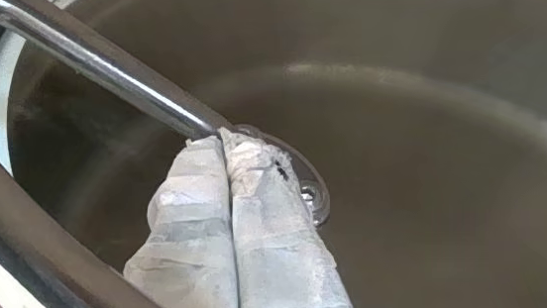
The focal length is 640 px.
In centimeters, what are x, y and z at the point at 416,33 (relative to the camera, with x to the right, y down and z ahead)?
(6.7, -5.8, 32.6)

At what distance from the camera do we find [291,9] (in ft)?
1.009

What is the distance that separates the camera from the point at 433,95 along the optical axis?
32.8cm

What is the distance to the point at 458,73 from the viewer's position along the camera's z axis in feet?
1.081

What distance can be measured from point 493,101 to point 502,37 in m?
0.030

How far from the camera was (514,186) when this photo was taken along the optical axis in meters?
0.308

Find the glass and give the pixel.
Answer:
[527, 176]

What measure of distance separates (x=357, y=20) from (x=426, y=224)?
103 millimetres

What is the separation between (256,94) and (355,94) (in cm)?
5.1

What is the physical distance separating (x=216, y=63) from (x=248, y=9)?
1.16 inches

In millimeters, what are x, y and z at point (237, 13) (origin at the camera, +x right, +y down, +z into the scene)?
(-18, -64, 294)

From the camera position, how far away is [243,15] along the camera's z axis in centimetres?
29.6

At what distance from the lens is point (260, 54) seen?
0.304m

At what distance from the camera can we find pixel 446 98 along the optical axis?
328 millimetres

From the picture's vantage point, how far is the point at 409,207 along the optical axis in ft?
0.994
